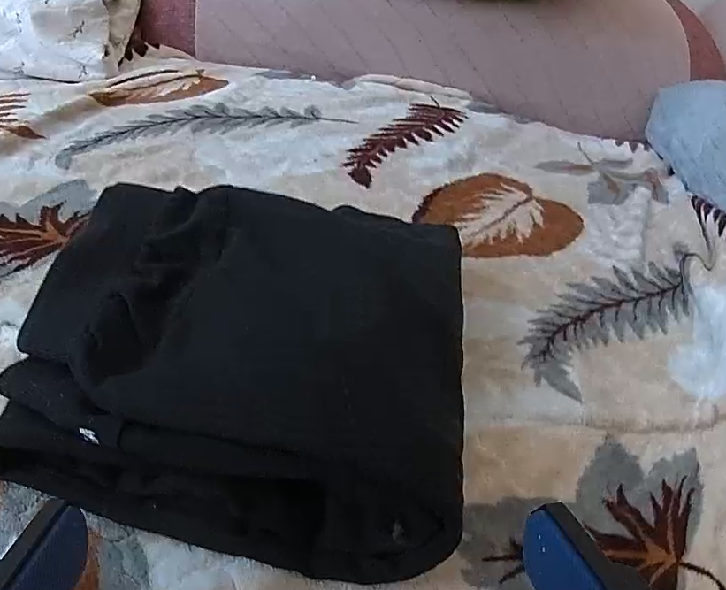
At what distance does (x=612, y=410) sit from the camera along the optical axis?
10.40 inches

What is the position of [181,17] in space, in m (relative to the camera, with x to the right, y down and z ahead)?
(-0.214, -0.352, 0.588)

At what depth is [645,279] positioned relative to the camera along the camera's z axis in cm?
37.6

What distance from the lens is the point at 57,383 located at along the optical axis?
0.181 m

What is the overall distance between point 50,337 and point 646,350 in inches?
13.26

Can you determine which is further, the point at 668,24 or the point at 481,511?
the point at 668,24

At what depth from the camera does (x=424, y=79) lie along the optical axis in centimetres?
61.7

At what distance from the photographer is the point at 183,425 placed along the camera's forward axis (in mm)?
166

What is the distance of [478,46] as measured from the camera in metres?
0.590

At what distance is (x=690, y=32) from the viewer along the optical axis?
23.61 inches

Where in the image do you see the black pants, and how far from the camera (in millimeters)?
(252, 377), 183 millimeters

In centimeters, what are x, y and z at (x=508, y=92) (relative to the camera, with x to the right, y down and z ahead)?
(18.0, -24.7, 61.4)

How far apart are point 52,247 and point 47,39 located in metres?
0.362

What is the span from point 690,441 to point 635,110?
0.493m

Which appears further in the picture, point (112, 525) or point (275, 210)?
point (275, 210)

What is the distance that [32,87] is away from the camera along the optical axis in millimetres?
486

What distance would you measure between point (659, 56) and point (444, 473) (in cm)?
66.2

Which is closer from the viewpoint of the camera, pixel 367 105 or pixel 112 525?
pixel 112 525
